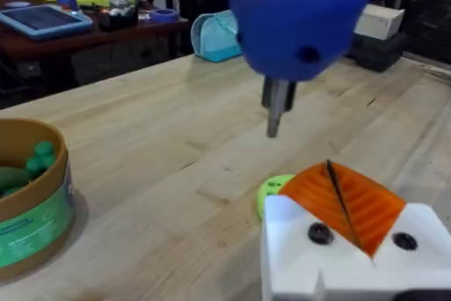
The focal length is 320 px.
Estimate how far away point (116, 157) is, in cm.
43.8
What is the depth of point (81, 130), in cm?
48.2
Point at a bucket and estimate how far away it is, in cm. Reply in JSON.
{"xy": [16, 200], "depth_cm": 25.3}
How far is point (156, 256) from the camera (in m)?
0.323
